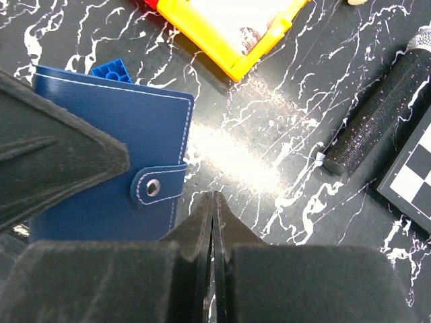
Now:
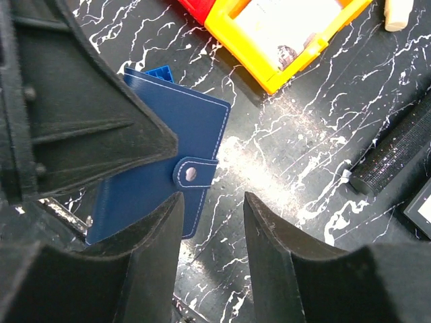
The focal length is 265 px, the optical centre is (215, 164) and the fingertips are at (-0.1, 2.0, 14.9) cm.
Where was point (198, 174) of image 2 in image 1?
[163, 185]
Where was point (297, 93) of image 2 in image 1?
[264, 77]
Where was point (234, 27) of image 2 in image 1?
[190, 10]
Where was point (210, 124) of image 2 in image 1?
[171, 122]
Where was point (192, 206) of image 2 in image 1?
[161, 223]
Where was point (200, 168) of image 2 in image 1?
[164, 178]
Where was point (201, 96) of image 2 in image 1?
[156, 92]
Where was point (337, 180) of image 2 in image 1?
[311, 163]
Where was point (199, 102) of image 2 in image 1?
[154, 99]
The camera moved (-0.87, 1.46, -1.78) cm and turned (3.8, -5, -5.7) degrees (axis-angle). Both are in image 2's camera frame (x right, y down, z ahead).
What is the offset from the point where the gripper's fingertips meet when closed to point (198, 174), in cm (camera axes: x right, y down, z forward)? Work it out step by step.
Match in image 1: (163, 185)
Lens distortion: small
Corrected for the turn = (163, 185) rotated by (-3.8, 5, 5.7) degrees = (184, 198)
Disparity in y = 198 - 174 = 24 px
Pixels from centre = 198 - 164 = 34 px
Depth = (focal length * move down - pixels from centre * move ahead) / disparity = (265 * 1.46 - 34 * (-1.78)) / 24 = (386.9 - (-60.52)) / 24 = 447.42 / 24 = 18.6 cm
Right of the camera = (x - centre x) * depth / focal length = (198 - 215) * 18.6 / 265 = -1.2 cm
Down from the camera = (y - centre y) * depth / focal length = (174 - 164) * 18.6 / 265 = 0.7 cm
From the fingertips = (right, down, depth) - fingertips = (-1.2, 0.7, 18.6) - (-0.1, 2.0, 14.9) = (-1.1, -1.3, 3.7) cm
Between the fingers? no
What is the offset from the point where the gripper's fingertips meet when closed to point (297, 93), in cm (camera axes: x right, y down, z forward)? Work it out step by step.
Match in image 1: (264, 77)
Lens distortion: small
Corrected for the turn = (264, 77) rotated by (-3.8, 5, 5.7) degrees = (295, 101)
Disparity in y = 101 - 93 = 8 px, too small to triangulate
Depth by eye ≈ 35.1 cm
Right of the camera = (x - centre x) * depth / focal length = (297 - 215) * 35.1 / 265 = 10.9 cm
Down from the camera = (y - centre y) * depth / focal length = (93 - 164) * 35.1 / 265 = -9.4 cm
From the fingertips = (right, down, depth) - fingertips = (10.9, -9.4, 35.1) - (-0.1, 2.0, 14.9) = (11.0, -11.4, 20.2) cm
Between the fingers? no
